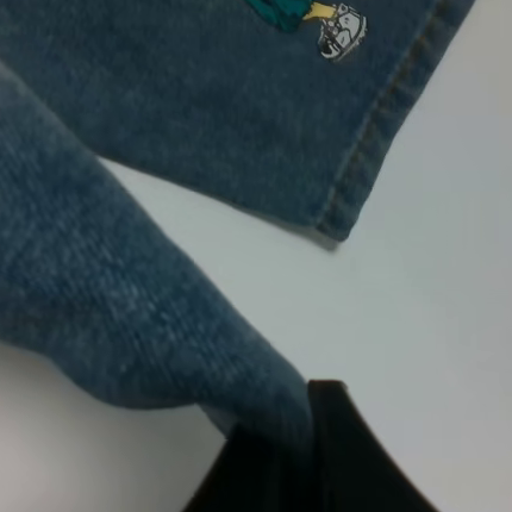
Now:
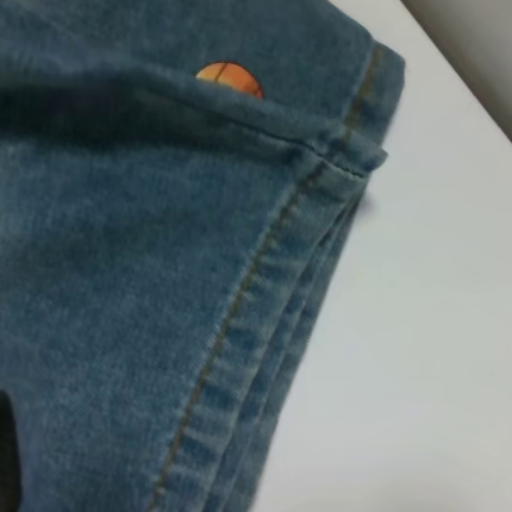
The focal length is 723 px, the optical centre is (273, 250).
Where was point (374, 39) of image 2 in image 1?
out of view
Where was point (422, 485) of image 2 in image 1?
[464, 232]
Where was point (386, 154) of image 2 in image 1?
out of view
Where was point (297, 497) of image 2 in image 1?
[381, 211]
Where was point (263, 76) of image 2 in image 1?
out of view
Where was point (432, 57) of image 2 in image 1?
out of view
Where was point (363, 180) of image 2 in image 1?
out of view
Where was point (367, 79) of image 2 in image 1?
out of view
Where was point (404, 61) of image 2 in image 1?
out of view
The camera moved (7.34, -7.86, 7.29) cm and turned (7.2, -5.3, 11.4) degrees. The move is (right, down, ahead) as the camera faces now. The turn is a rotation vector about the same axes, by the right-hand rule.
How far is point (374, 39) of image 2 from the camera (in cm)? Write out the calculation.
Match in image 1: out of view, so can't triangulate
Depth: about 27.4 cm
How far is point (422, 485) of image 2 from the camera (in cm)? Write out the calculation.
Match in image 1: (464, 232)
Lens distortion: small
With the camera's turn undone = (464, 232) rotated by (-7.2, 5.3, -11.4) degrees = (539, 278)
Parallax in y = 278 - 485 = -207 px
Pixels from centre = 278 - 250 = 28 px
Depth = (focal length * move down - pixels from centre * move ahead) / parallax = (723 * (-7.86) - 28 * 7.29) / (-207) = (-5682.78 - 204.12) / (-207) = -5886.9 / (-207) = 28.4 cm
